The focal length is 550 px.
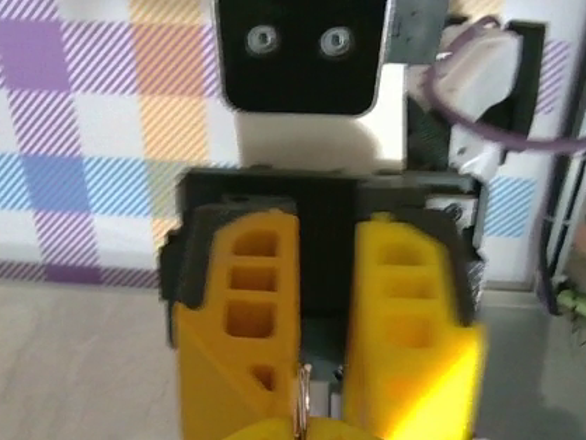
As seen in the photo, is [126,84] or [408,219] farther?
[126,84]

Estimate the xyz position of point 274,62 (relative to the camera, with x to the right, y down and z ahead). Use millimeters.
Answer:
(-5, -42, 150)

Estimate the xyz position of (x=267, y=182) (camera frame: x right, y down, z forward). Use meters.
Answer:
(-0.007, -0.010, 0.159)

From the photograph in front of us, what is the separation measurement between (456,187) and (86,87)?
2.138 ft

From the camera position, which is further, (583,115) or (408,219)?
(583,115)

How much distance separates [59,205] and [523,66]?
2.097ft

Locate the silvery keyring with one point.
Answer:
[302,398]

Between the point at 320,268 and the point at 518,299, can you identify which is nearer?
the point at 320,268

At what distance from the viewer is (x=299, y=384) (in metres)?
0.10

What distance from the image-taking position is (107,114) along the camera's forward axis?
2.412 ft

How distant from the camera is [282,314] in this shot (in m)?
0.11

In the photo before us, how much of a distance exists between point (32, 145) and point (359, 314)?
2.468 feet

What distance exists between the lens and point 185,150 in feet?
2.46

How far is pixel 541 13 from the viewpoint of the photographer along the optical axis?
25.20 inches

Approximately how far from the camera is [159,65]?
0.70m

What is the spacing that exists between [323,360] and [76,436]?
456 mm

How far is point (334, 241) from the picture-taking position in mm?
163

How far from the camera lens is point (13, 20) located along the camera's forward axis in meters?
0.69
